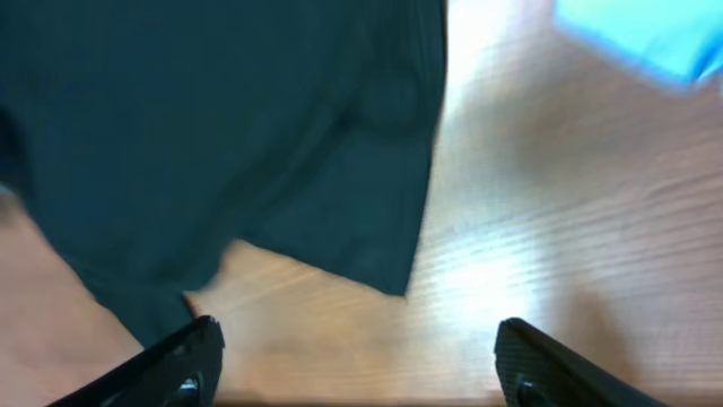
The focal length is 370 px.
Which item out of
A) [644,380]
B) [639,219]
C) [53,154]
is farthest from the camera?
[53,154]

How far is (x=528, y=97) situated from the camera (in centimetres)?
24.7

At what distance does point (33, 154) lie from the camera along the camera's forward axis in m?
0.458

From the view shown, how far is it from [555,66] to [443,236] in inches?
5.93

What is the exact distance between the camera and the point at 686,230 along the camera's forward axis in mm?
247

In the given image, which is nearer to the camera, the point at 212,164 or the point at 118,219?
the point at 212,164

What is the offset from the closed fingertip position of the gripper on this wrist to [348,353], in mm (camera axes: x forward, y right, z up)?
(316, -11, -135)

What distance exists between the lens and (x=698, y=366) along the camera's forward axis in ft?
0.926

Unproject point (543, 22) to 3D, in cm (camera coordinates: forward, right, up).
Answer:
(22.7, 11.6, 11.2)

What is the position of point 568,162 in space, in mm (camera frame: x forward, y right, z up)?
(255, 147, 28)

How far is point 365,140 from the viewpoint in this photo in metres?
0.299

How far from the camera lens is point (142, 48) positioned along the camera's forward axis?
33.5 centimetres

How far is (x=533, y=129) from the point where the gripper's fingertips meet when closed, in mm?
218

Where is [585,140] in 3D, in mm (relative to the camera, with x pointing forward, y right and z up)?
(246, 154, 41)

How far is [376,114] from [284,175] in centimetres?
10.8

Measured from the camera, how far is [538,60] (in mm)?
236

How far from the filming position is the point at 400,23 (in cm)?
25.5

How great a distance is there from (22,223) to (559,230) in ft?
2.292

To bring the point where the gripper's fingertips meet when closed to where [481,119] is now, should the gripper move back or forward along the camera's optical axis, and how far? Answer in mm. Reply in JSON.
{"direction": "forward", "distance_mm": 168}

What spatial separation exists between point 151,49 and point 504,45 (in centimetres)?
30.1

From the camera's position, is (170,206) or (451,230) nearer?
(451,230)

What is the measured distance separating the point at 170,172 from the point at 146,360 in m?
0.364

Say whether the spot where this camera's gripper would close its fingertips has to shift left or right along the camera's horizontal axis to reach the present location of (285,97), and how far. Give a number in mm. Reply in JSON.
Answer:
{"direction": "left", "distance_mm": 61}

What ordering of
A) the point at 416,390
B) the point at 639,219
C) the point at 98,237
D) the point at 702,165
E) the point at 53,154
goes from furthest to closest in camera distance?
the point at 98,237 > the point at 53,154 > the point at 416,390 > the point at 639,219 > the point at 702,165

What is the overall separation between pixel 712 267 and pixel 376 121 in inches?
10.12

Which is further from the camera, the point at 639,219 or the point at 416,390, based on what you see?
the point at 416,390

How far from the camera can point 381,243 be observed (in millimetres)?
333
